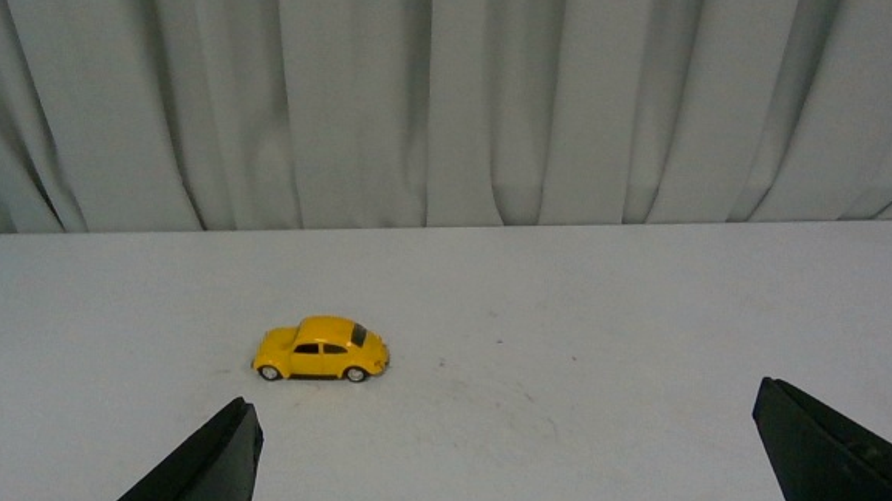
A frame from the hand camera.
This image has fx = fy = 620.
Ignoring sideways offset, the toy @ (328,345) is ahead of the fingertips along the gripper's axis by 30.2cm.
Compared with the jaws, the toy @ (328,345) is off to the left.
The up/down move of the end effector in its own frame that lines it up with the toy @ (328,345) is 22.1cm down.
